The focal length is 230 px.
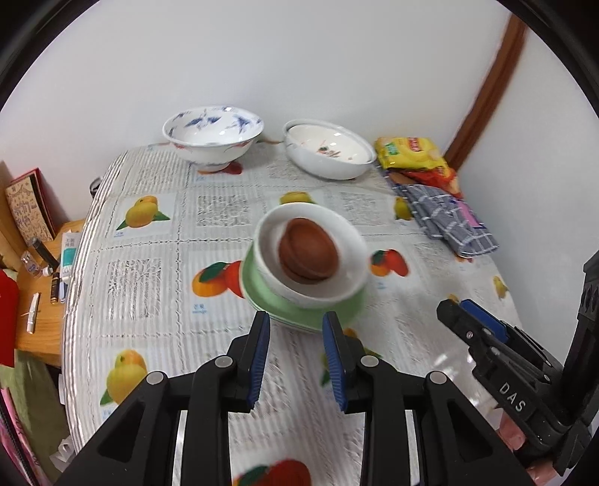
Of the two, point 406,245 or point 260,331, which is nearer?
point 260,331

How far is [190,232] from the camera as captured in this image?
290 mm

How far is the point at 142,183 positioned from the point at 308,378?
1.291ft

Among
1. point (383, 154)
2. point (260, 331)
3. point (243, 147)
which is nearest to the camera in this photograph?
point (260, 331)

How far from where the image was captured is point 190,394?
6.3 cm

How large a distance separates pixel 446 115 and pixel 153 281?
85.3 centimetres

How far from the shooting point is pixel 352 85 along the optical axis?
0.410m

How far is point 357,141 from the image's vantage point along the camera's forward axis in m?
0.464

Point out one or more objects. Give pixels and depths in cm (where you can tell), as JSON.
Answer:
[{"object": "patterned box", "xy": [26, 209]}, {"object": "worktop", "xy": [150, 262], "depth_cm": 25.0}, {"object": "white bowl", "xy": [330, 150], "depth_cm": 49.1}, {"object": "green plate", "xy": [262, 295], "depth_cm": 22.6}, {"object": "blue-patterned bowl", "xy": [212, 135], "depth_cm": 39.8}]

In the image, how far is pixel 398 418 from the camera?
0.049m

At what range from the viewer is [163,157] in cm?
37.0

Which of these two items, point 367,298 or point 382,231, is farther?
point 382,231

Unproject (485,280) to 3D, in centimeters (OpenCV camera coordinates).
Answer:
(44.4, 4.9, 40.4)

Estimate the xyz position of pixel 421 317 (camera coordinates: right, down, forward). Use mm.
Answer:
(190, 87, 304)

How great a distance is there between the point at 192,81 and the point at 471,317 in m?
0.548

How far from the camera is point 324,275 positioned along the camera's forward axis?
230mm

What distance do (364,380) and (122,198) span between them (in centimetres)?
40.8

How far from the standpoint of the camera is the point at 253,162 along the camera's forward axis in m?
0.417
